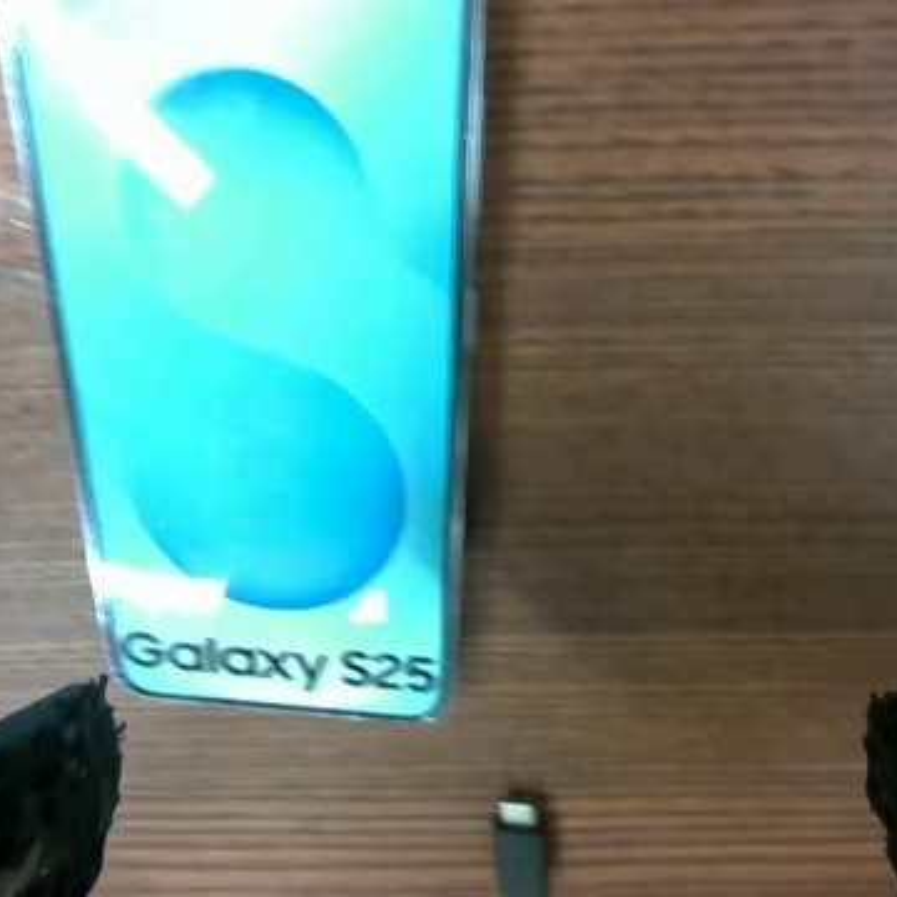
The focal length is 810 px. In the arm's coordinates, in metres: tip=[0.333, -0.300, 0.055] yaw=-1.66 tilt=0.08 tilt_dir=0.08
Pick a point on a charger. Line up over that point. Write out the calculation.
Charger: at (519, 843)
Going straight down, the gripper lands at: (510, 503)
Error right in the picture ~ 0.003 m
Error up in the picture ~ -0.084 m
Picture right, in the arm's axes = (cos(yaw), sin(yaw)) = (cos(-1.66), sin(-1.66)) = (-0.089, -0.996)
Picture up, in the arm's axes = (-sin(yaw), cos(yaw)) = (0.996, -0.089)
Move = error right * picture right + error up * picture up = 0.003 * (-0.089, -0.996) + (-0.084) * (0.996, -0.089) = (-0.084, 0.004) m
New position = tip + move = (0.333, -0.300) + (-0.084, 0.004) = (0.249, -0.296) m
Length of the move = sqrt((-0.084)**2 + 0.004**2) = 0.084 m
Lined up before moving (within 0.02 m)? 0.084 >= 0.02, so no
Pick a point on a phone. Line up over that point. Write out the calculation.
Phone: at (250, 374)
Going straight down, the gripper lands at: (510, 503)
Error right in the picture ~ -0.044 m
Error up in the picture ~ 0.028 m
Picture right, in the arm's axes = (cos(yaw), sin(yaw)) = (cos(-1.66), sin(-1.66)) = (-0.089, -0.996)
Picture up, in the arm's axes = (-sin(yaw), cos(yaw)) = (0.996, -0.089)
Move = error right * picture right + error up * picture up = -0.044 * (-0.089, -0.996) + 0.028 * (0.996, -0.089) = (0.032, 0.041) m
New position = tip + move = (0.333, -0.300) + (0.032, 0.041) = (0.365, -0.259) m
Length of the move = sqrt(0.032**2 + 0.041**2) = 0.052 m
Lined up before moving (within 0.02 m)? 0.052 >= 0.02, so no
